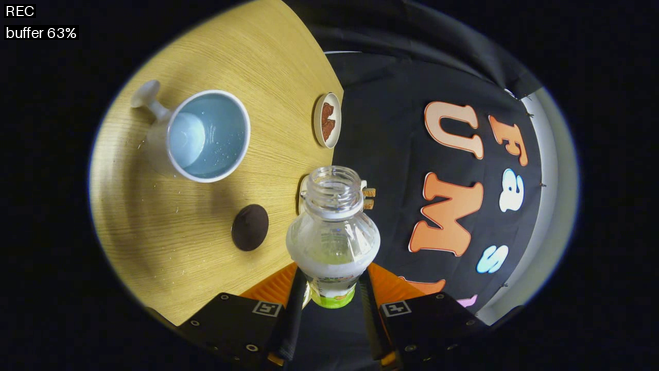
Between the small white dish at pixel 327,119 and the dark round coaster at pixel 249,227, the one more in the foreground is the dark round coaster.
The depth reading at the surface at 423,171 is 22.8in.
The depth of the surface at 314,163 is 20.6in.
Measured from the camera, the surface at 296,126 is 15.0in away.
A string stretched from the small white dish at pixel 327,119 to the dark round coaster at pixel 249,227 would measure 17.2in.
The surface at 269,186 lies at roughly 13.3in from the camera.
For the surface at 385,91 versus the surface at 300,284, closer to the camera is the surface at 300,284.
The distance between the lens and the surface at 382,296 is 3.2in.
